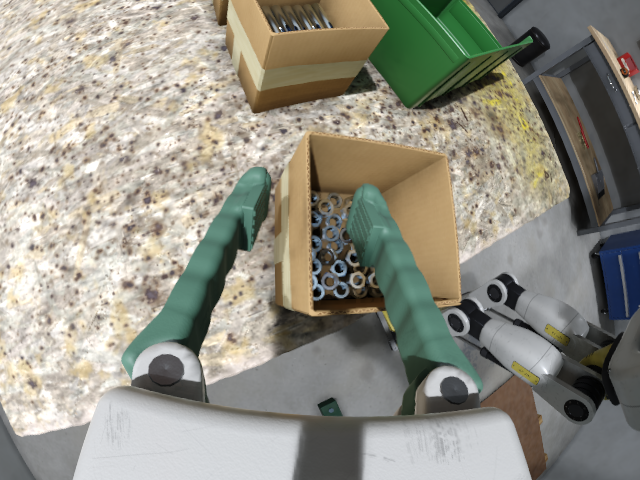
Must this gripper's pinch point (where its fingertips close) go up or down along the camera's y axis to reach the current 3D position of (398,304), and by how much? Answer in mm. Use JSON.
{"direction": "down", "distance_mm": 47}

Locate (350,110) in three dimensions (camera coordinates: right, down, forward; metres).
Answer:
(0.036, -0.153, 0.341)

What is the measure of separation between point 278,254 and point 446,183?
0.494 feet

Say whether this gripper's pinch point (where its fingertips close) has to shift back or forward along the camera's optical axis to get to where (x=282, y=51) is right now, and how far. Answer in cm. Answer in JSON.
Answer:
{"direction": "forward", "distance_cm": 4.0}

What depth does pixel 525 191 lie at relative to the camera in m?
0.424

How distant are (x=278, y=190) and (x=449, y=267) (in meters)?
0.161

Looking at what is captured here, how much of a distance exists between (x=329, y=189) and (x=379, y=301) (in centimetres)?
12.3

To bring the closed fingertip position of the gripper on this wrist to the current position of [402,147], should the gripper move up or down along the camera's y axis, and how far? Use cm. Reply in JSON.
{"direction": "up", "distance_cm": 4.4}

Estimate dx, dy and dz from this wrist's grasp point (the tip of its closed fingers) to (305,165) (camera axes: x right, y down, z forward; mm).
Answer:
(-3, -24, 8)

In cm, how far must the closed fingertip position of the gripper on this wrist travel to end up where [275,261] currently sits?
11.8

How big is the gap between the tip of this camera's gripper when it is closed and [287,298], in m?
0.085

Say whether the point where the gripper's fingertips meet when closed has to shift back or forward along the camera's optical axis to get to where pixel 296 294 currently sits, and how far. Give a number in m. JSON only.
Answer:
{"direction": "forward", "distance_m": 0.024}

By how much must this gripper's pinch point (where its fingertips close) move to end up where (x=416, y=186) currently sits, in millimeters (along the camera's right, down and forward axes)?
(90, -25, 83)

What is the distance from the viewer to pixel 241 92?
0.304 meters

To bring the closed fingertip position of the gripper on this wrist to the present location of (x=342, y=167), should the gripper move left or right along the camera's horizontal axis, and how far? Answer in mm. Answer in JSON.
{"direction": "right", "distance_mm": 24}

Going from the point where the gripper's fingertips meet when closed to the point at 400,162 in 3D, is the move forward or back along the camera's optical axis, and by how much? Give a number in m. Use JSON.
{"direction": "forward", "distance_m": 0.059}

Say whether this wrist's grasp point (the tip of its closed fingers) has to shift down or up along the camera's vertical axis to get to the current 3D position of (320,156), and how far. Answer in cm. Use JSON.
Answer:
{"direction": "up", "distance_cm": 4.0}

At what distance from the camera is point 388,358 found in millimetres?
1304

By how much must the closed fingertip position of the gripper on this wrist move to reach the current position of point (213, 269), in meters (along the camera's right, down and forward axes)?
(-0.031, 0.032, -0.073)

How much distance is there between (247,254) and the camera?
11.11 inches
